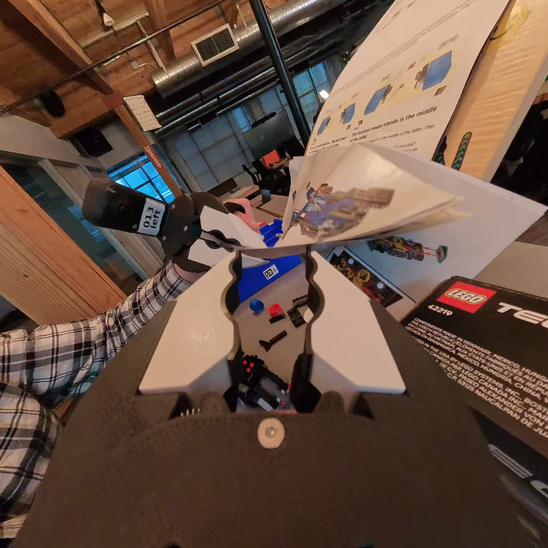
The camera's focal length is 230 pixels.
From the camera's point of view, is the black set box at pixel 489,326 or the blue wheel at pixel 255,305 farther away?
blue wheel
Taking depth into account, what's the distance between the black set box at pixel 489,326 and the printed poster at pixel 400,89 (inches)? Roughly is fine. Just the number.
9
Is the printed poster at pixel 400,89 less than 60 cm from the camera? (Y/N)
Y
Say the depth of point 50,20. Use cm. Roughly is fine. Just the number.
250
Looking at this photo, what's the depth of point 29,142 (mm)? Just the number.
3258
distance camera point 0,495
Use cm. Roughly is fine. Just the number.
26
